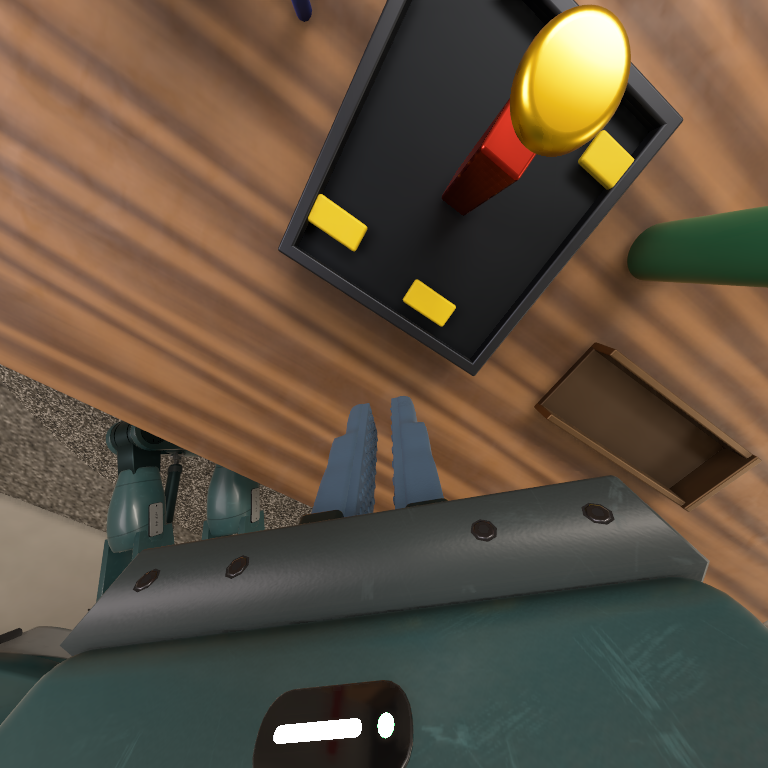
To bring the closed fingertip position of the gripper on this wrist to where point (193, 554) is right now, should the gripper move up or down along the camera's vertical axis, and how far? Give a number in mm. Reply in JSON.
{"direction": "down", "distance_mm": 21}

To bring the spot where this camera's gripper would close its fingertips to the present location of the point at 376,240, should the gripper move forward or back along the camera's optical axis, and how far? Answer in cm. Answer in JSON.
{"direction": "forward", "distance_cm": 6.4}

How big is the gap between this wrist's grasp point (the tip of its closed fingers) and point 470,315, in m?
0.14

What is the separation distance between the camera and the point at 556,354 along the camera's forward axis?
29.6 cm

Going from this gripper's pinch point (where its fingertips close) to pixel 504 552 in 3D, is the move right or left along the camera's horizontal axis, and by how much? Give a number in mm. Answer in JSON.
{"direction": "right", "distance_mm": 21}

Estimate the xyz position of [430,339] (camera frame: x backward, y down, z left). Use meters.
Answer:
(-0.235, -0.037, -0.039)

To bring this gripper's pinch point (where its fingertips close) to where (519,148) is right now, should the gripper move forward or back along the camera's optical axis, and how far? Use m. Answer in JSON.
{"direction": "back", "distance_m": 0.034}

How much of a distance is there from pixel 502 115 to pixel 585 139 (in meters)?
0.05

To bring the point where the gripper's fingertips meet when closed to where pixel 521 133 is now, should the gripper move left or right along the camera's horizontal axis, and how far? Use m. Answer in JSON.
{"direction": "right", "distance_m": 0.043}

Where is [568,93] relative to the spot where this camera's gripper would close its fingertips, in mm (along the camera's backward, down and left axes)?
(71, -100, -53)

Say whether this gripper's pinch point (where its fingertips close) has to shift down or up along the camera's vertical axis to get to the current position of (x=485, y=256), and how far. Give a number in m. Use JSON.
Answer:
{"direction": "up", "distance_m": 0.117}

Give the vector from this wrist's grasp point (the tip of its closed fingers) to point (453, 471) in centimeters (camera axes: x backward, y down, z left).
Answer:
(-20.4, 9.3, -8.8)

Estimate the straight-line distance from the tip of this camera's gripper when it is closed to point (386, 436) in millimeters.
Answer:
191

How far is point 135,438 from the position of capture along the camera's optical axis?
2.405 ft

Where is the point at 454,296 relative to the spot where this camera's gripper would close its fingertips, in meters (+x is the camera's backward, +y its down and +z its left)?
(-0.080, -0.089, -0.058)

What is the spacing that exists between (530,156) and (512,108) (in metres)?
0.04

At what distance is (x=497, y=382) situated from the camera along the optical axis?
0.31m

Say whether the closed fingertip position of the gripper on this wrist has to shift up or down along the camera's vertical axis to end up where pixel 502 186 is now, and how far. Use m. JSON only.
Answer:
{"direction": "up", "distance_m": 0.111}

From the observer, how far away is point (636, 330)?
28.5 cm

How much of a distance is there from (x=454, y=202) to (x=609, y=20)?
12.2cm
